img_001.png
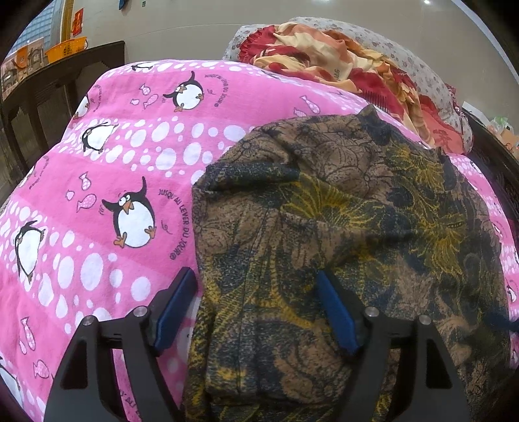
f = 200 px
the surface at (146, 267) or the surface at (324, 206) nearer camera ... the surface at (146, 267)
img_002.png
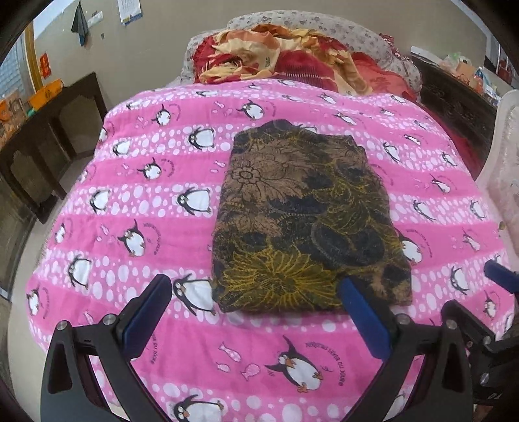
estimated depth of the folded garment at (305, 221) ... 213 mm
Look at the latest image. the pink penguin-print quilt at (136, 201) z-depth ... 275 mm
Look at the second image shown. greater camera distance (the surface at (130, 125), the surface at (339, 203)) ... the surface at (130, 125)
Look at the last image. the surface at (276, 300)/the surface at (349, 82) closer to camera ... the surface at (276, 300)
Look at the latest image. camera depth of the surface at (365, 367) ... 138 mm
